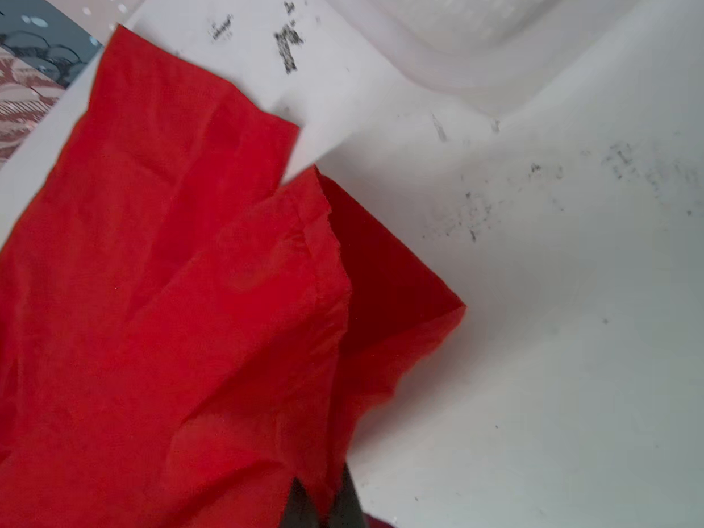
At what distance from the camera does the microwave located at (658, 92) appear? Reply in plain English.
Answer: I don't see any microwave in this image.
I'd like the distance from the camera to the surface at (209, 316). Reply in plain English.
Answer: 25.7 centimetres, roughly.
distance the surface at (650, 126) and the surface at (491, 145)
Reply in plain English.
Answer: It's about 7.4 centimetres.
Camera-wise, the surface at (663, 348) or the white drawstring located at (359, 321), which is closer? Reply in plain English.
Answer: I don't see any white drawstring in this image.
